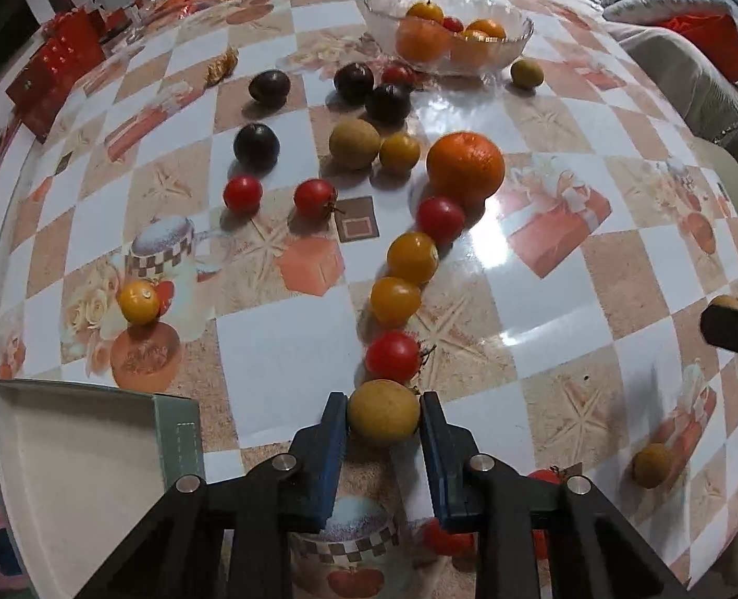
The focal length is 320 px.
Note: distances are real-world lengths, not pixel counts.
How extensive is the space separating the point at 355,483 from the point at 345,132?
0.167 m

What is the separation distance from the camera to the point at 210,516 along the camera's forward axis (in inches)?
2.34

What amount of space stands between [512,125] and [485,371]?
0.544ft

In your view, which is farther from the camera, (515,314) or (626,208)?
(626,208)

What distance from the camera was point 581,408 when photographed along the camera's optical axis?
0.131 m

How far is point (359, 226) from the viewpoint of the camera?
6.19 inches

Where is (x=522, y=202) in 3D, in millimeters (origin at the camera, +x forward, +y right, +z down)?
(163, 87, -57)

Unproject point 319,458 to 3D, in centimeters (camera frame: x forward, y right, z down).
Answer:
(8.2, -1.4, 4.4)

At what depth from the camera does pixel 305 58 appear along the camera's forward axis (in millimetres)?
201

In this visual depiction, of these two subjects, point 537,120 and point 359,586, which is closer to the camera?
point 359,586

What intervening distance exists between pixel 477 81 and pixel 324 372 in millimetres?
231

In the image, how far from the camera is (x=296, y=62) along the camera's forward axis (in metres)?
0.200

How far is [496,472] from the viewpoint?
69 millimetres

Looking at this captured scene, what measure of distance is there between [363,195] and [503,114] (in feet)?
0.406

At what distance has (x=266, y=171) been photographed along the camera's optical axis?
16.8 centimetres

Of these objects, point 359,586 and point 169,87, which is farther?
point 169,87

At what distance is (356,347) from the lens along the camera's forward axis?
141 millimetres

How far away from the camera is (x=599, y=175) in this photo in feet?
0.565

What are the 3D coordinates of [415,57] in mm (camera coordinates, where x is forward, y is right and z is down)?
(172, 29, -166)

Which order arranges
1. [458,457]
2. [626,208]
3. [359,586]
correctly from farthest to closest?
1. [626,208]
2. [359,586]
3. [458,457]

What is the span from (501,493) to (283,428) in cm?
9.9

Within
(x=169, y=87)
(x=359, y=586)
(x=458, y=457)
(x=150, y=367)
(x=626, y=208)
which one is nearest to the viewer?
(x=458, y=457)

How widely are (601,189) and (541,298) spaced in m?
0.107
